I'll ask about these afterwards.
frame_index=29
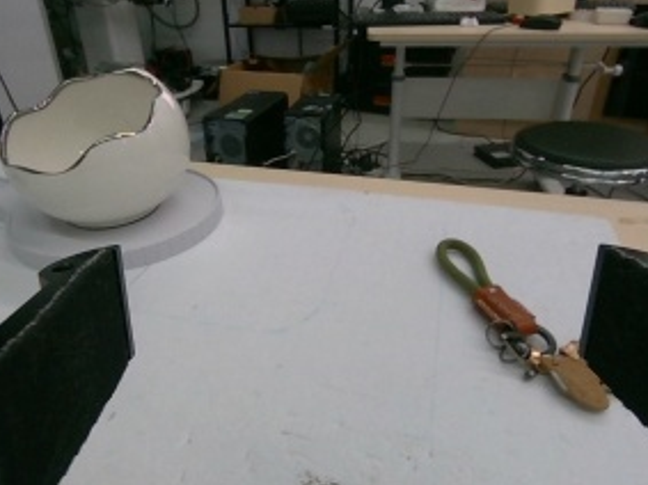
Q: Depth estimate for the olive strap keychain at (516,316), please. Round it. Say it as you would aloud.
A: one foot
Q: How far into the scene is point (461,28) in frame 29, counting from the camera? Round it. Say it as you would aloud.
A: five feet
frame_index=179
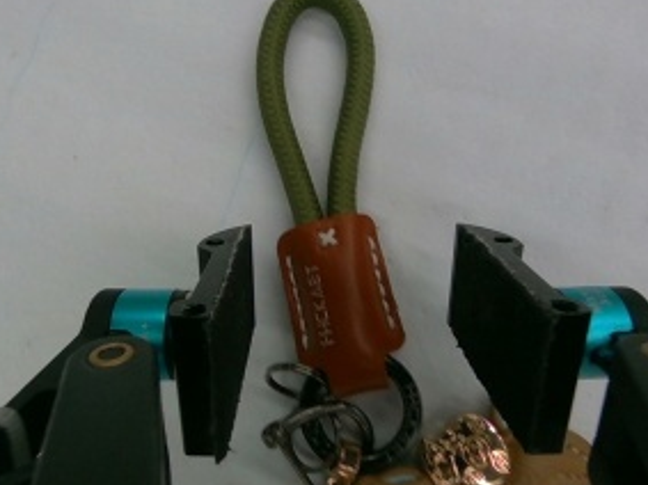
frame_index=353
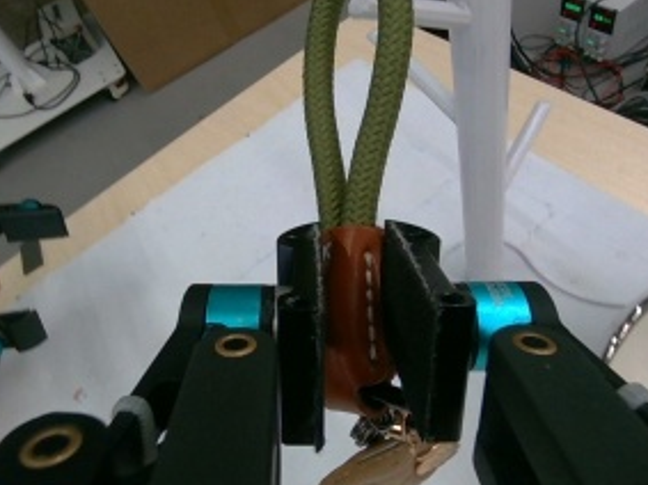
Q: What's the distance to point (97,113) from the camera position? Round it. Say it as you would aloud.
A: six feet
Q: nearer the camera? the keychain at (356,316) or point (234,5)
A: the keychain at (356,316)
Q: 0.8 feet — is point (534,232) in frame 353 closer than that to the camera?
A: no
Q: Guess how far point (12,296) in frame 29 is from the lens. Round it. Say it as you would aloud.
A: one foot
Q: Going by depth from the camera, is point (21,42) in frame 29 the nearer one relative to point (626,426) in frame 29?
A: no
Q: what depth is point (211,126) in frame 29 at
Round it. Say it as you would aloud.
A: six feet
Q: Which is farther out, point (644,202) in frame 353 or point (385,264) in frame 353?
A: point (644,202) in frame 353
